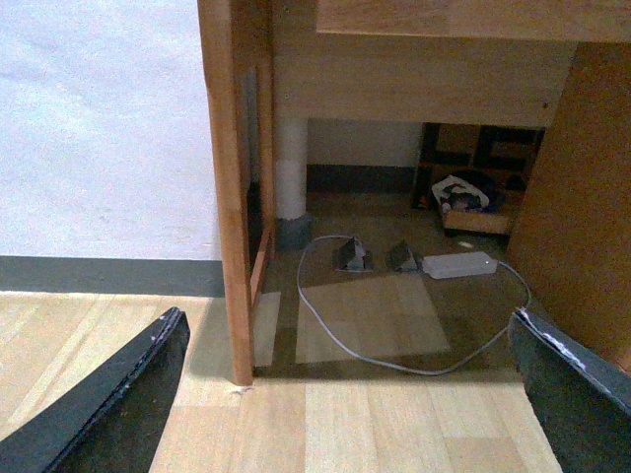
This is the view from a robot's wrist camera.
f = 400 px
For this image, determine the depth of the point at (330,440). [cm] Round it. 63 cm
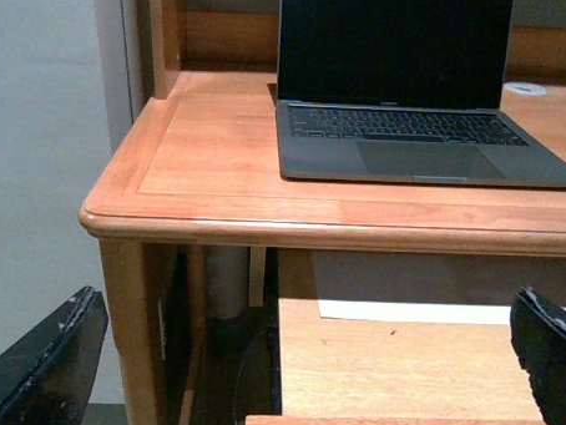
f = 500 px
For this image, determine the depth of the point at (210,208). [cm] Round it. 40 cm
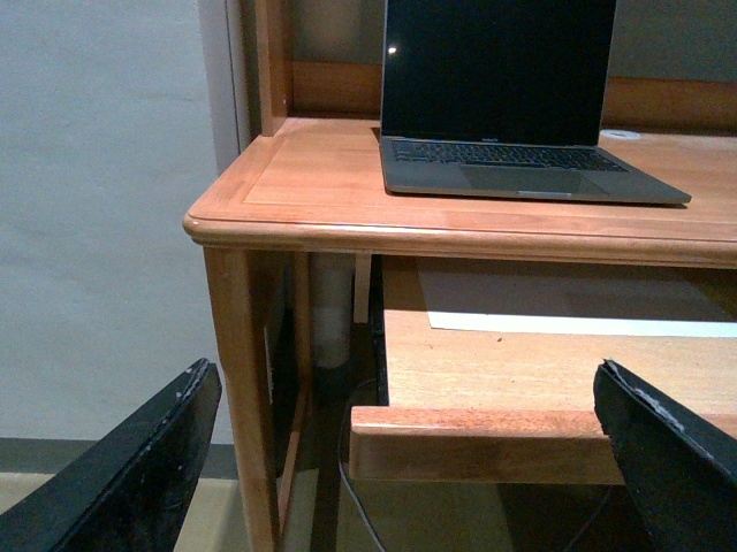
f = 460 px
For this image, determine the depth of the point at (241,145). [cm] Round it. 68 cm
